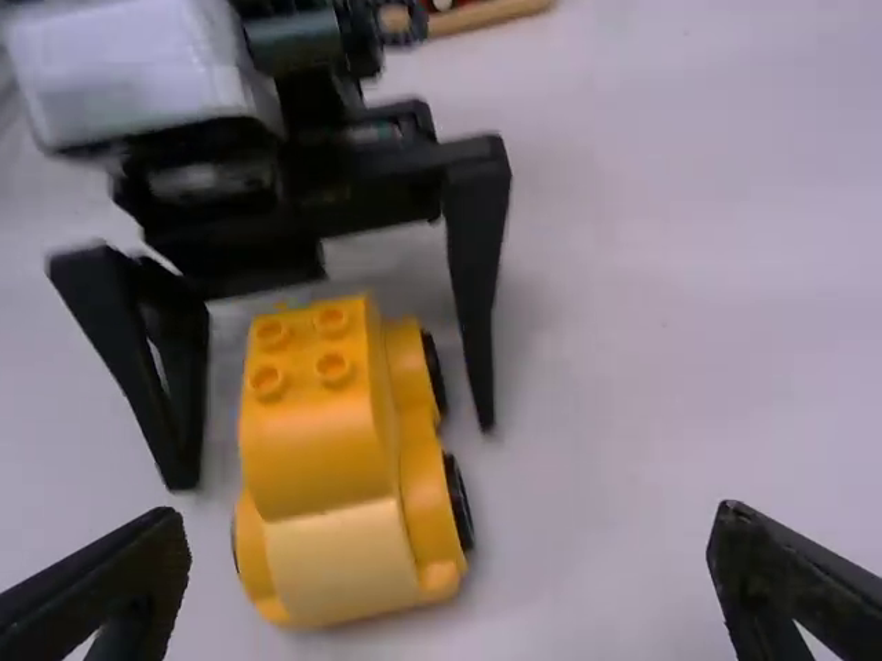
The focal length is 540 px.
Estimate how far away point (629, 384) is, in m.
0.181
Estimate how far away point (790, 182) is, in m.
0.237
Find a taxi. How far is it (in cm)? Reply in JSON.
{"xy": [332, 428], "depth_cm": 12.4}
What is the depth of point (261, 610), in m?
0.135
